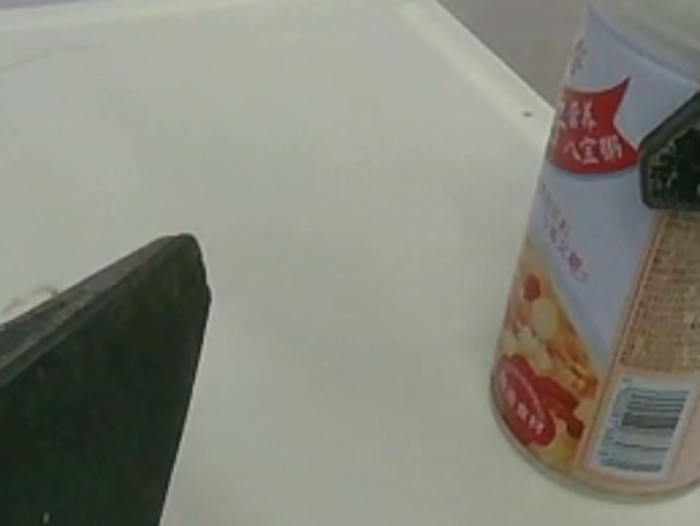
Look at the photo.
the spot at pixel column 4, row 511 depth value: 4 inches
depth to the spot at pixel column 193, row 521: 10 inches
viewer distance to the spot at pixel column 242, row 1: 17 inches
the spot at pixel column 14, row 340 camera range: 4 inches
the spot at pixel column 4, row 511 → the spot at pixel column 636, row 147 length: 5 inches
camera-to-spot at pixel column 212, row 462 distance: 10 inches
